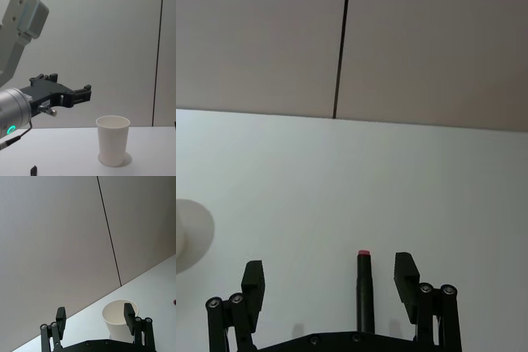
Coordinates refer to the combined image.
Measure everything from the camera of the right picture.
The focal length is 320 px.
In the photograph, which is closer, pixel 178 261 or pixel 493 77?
pixel 178 261

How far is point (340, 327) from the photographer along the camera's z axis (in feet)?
0.98

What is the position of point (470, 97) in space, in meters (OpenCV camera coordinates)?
(0.163, -0.109, 0.459)

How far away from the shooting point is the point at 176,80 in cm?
42.0

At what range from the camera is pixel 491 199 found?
1.393ft

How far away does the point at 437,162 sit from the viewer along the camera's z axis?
45.3cm

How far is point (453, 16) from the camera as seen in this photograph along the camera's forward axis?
371mm

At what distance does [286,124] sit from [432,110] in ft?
0.70

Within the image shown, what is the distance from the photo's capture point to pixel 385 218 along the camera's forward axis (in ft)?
1.25

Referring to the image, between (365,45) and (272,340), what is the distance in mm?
339

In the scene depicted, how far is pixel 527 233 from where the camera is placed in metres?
0.40

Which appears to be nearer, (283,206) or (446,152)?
(283,206)

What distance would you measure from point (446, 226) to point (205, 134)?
338mm

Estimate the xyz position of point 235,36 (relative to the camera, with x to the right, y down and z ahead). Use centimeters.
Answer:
(-14.4, -17.1, 38.0)

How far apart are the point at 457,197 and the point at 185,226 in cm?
32.6

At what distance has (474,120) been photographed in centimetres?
49.3

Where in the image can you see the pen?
(365,298)

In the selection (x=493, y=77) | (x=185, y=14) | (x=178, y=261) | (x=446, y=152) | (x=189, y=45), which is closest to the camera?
(x=178, y=261)
